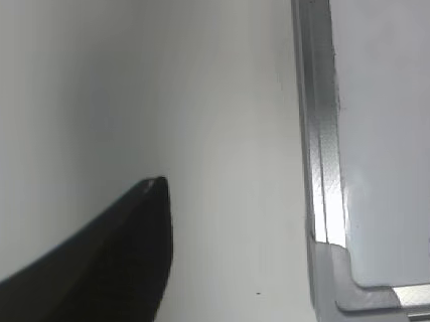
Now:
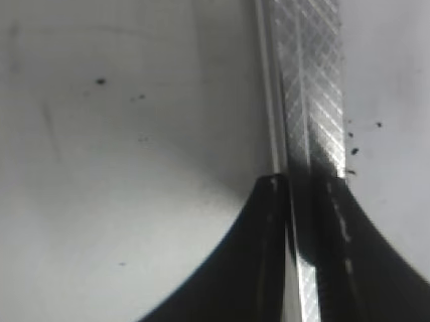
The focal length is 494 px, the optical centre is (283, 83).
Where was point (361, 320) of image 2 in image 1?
on the gripper
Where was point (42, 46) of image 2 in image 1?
out of view
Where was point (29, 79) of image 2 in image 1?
out of view
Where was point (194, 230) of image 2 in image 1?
out of view
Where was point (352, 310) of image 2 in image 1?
on the gripper
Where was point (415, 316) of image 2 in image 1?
on the gripper
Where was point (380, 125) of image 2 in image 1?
out of view
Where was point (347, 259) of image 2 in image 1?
on the gripper
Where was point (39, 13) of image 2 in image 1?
out of view
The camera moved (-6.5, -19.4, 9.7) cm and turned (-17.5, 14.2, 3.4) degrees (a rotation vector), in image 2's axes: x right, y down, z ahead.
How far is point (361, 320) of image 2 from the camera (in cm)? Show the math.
Match in image 1: it moves with the camera, so can't triangulate
Depth ≈ 6.5 cm
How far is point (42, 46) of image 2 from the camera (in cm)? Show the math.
Match in image 1: out of view, so can't triangulate
Depth ≈ 10.2 cm
